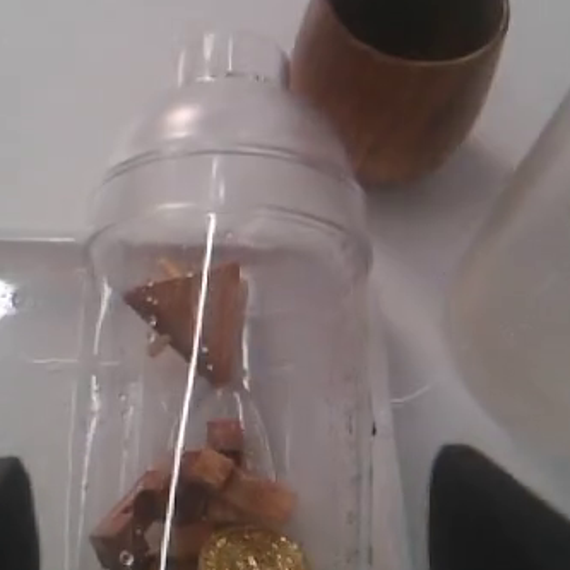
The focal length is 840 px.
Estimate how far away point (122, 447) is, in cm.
28.7
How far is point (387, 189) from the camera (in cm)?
35.0
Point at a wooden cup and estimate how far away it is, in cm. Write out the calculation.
Position in the image: (404, 28)
Opposite edges: (301, 25), (487, 91)
Span in the image = √((487 − 301)² + (91 − 25)²) = 197 px
Real span ≈ 6.9 cm
Depth = focal length × real span ÷ span in the image = 840 × 6.9 ÷ 197 = 29.4 cm
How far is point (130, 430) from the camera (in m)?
0.290
